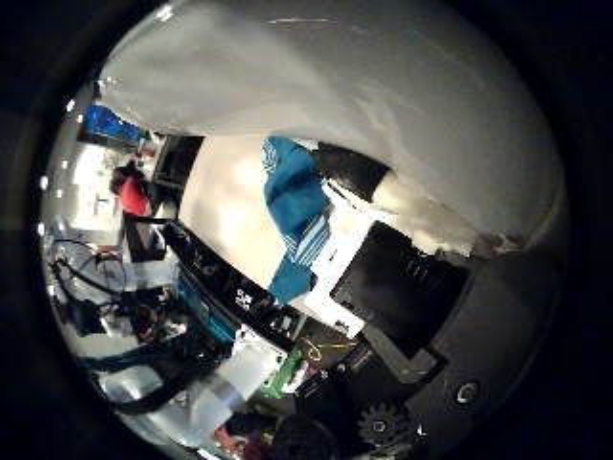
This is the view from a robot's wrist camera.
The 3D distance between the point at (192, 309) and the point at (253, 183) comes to 49.4 centimetres.
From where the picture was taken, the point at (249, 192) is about 39.5 centimetres away.
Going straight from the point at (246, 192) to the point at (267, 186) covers 16.6 centimetres.
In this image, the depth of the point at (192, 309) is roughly 38.8 centimetres.
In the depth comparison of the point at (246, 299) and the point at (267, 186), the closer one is the point at (267, 186).
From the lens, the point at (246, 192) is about 40.0 centimetres away.
